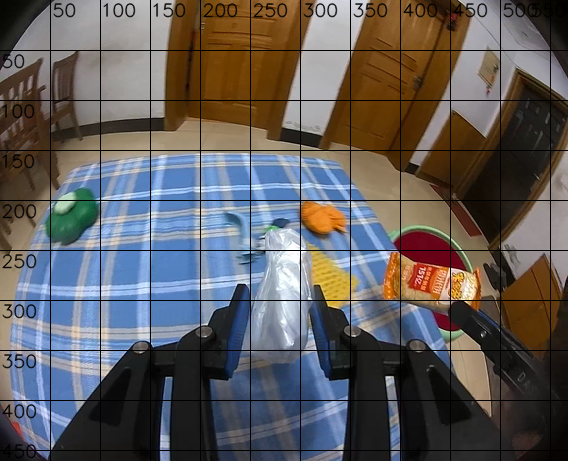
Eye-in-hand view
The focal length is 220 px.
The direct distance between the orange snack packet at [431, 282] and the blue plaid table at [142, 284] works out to 10.9 inches.
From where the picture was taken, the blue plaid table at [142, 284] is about 7.4 inches away.
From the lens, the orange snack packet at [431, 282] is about 6.1 inches away.
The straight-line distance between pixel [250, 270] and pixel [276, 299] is 5.1 inches.
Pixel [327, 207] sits 12.0 inches from the camera.
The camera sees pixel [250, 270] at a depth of 9.0 inches.
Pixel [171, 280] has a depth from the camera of 7.9 inches.
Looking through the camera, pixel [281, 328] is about 3.7 inches away.
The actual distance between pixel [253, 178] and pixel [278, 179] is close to 1.6 inches.
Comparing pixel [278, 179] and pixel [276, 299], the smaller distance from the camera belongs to pixel [276, 299].
